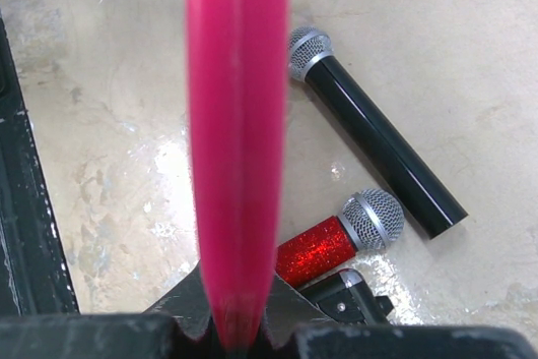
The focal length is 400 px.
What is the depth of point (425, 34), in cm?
38.7
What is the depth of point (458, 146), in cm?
35.1
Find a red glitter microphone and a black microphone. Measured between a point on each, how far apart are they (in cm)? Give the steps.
Red glitter microphone: at (370, 222), depth ≈ 30.9 cm
Black microphone: at (414, 184), depth ≈ 32.3 cm
Gap in the image plane ≈ 5.1 cm
Depth gap = 32.3 − 30.9 = 1.4 cm
Total distance = √(gap in the image plane² + depth gap²) = √(5.1² + 1.4²) = 5.3 cm
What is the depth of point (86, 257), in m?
0.42
